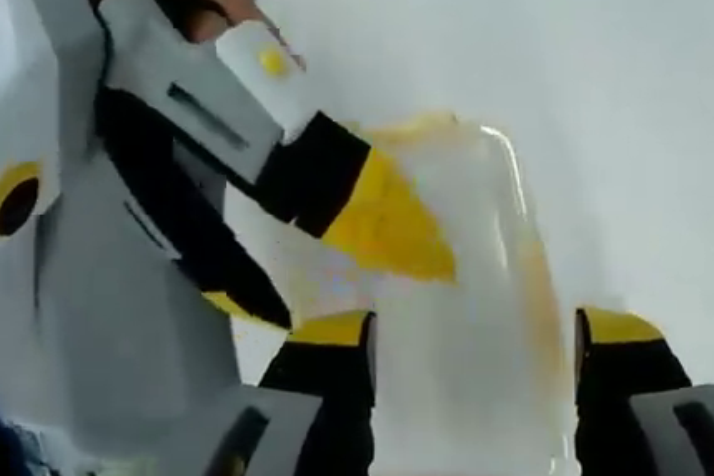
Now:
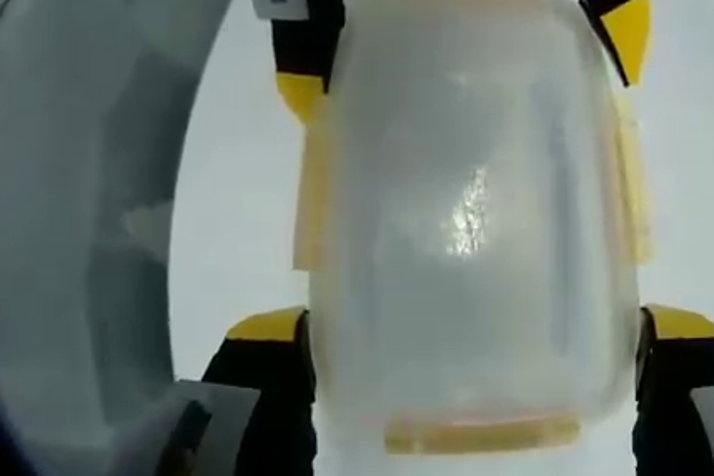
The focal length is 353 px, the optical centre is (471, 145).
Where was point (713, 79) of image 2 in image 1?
out of view
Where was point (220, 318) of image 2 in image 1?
hidden
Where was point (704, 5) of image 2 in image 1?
out of view
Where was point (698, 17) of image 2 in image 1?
out of view
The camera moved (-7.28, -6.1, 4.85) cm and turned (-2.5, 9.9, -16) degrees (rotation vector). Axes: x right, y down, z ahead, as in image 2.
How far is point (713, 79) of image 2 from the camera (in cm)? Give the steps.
Match in image 1: out of view, so can't triangulate
Estimated depth ≈ 22.9 cm
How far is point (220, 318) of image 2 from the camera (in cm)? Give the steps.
Match in image 1: hidden, so can't triangulate
Estimated depth ≈ 14.8 cm
